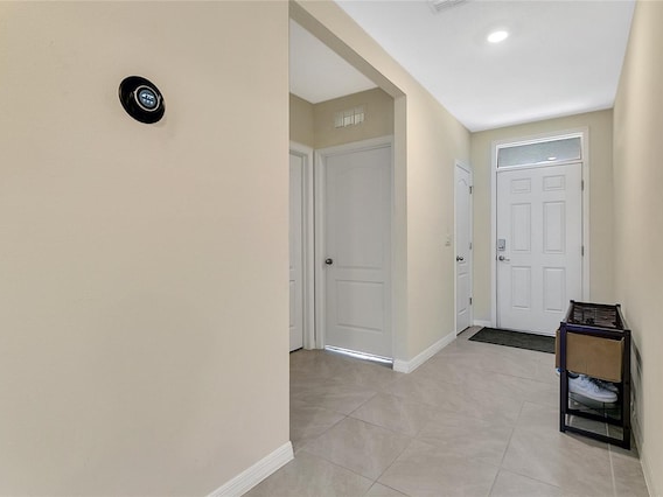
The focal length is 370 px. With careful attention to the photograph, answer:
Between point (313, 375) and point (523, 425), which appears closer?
point (523, 425)

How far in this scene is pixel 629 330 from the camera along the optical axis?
204 centimetres

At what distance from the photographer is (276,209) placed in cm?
180

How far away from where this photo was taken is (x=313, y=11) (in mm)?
2022

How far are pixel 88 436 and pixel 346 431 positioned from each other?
1403 mm

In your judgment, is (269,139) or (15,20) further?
(269,139)

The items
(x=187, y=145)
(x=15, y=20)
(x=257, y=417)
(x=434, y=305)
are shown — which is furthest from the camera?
(x=434, y=305)

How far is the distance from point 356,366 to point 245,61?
101 inches

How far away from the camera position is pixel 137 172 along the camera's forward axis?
1.28 meters

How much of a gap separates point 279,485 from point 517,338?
130 inches

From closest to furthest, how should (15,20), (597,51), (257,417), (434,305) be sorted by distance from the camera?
(15,20)
(257,417)
(597,51)
(434,305)

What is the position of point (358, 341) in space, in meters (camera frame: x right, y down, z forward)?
(0.28, 0.92, 3.67)

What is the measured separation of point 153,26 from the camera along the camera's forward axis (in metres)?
1.32

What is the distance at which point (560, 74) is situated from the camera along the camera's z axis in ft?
9.97

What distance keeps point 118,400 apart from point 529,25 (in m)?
3.02

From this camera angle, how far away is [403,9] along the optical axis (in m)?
2.24

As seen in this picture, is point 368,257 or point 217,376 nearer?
point 217,376

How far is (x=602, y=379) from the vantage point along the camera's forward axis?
6.58 feet

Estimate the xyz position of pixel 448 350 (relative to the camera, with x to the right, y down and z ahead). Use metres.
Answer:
(1.19, 1.03, 3.68)

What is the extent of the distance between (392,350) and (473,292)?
189 centimetres

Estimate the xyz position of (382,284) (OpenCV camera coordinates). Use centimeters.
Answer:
(49, 34, 353)

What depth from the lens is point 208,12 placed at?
1.49 meters

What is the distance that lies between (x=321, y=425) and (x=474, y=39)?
276 cm
